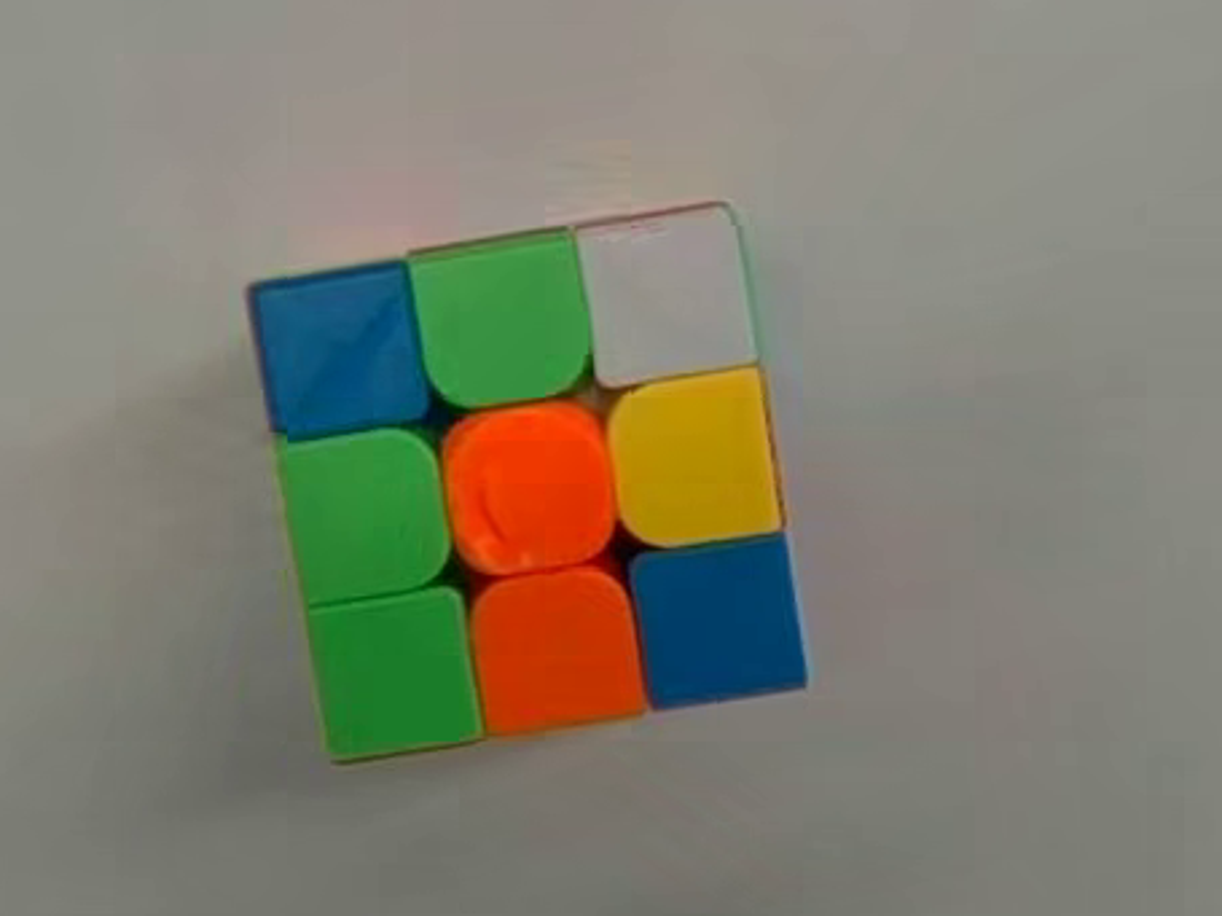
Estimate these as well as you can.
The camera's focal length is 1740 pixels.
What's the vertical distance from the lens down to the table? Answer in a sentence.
The camera is 0.253 m above the table.
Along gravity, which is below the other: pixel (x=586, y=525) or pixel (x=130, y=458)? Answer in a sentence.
The one that's lower is pixel (x=130, y=458).
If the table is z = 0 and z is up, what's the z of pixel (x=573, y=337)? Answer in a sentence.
Pixel (x=573, y=337) is 0.058 m above the table.
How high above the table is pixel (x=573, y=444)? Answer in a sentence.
Relative to the table, the height of pixel (x=573, y=444) is 0.058 m.
